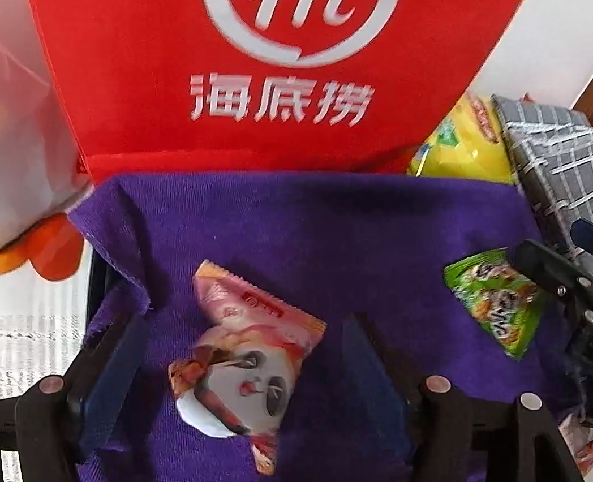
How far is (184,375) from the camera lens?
0.129 m

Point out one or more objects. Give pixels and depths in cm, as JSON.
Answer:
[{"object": "green packet", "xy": [497, 305], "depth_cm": 20.5}, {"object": "purple cloth", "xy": [307, 227], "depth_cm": 22.8}]

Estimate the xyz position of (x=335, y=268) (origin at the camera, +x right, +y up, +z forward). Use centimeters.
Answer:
(2.5, -1.8, 22.2)

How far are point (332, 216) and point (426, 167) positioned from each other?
89 mm

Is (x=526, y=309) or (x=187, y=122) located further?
(x=526, y=309)

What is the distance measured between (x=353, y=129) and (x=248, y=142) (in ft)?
0.201

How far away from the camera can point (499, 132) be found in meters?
0.298

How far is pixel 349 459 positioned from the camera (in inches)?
6.66

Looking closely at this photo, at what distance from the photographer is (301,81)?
0.515 ft

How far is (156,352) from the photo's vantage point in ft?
0.563

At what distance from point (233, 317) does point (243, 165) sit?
3.74 inches

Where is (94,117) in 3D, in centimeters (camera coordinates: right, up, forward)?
(-10.0, 6.2, 14.5)

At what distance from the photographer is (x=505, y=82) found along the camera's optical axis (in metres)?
0.352

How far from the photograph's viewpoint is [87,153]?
166mm

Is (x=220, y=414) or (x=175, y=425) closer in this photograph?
(x=220, y=414)

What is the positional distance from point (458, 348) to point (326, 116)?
17.5cm

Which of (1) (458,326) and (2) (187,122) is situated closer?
(2) (187,122)

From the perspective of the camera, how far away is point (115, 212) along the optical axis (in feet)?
0.564
